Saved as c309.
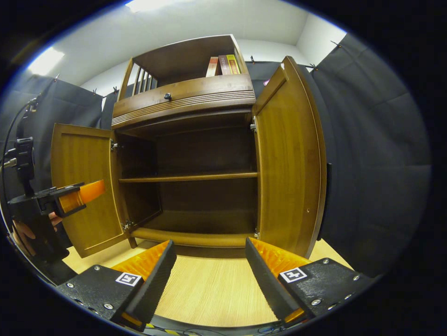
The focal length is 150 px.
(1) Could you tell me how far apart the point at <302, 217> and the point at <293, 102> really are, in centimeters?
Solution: 19.7
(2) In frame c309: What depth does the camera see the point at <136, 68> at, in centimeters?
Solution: 94.9
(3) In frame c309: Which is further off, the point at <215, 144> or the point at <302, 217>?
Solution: point at <215, 144>
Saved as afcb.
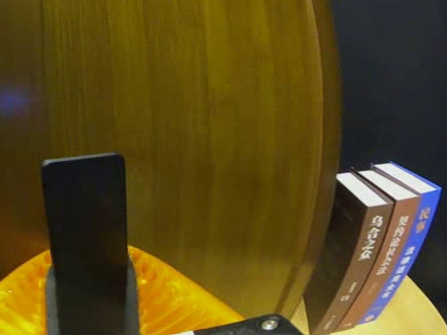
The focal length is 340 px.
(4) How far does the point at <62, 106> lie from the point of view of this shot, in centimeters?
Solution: 14.1
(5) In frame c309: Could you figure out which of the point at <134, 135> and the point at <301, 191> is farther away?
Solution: point at <134, 135>
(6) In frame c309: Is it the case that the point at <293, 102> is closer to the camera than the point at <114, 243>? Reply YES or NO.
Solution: YES
